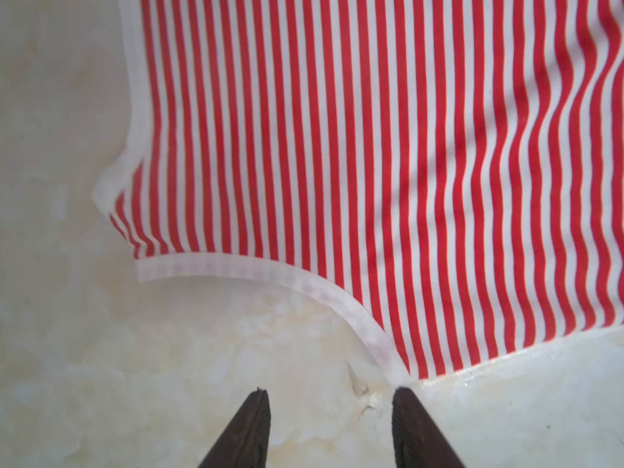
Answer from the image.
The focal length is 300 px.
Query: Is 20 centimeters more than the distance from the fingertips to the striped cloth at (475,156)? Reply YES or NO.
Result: YES
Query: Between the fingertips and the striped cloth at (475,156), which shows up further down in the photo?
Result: the fingertips
